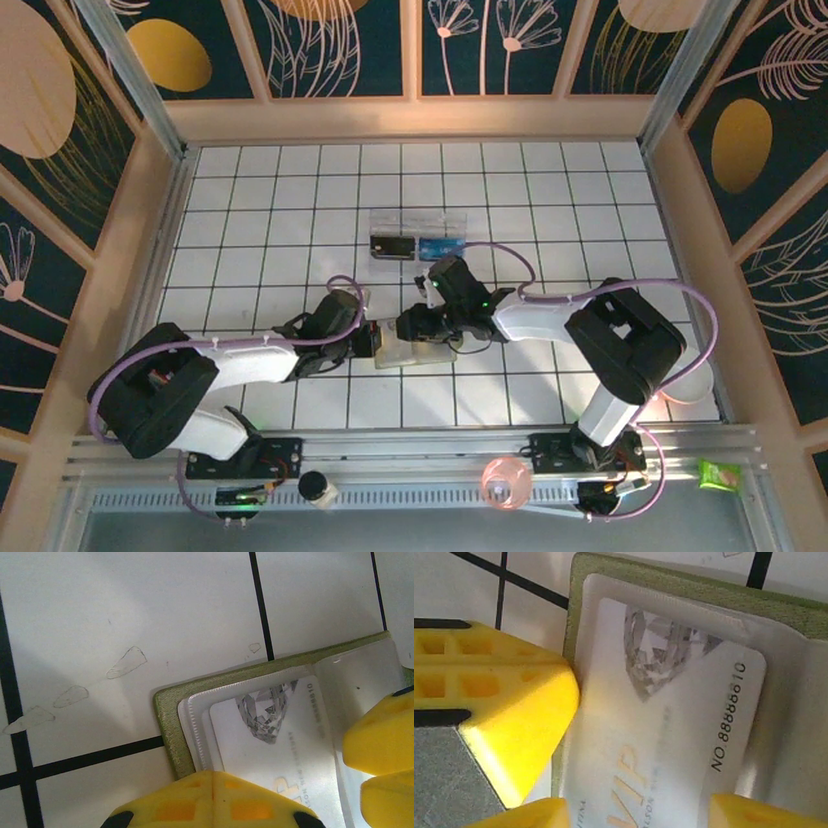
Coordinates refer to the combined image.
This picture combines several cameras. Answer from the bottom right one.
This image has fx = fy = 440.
Input: The card holder near (606,566) sideways from the fingers: how far, in millimetres?
Output: 8 millimetres to the left.
Input: To line the tool tip up with the card holder near (606,566), do you move up or down in the image?
Output: Up.
Input: How far does the hand need to go straight ahead to be even with the card holder near (606,566), in millimetres?
Output: 57 millimetres.
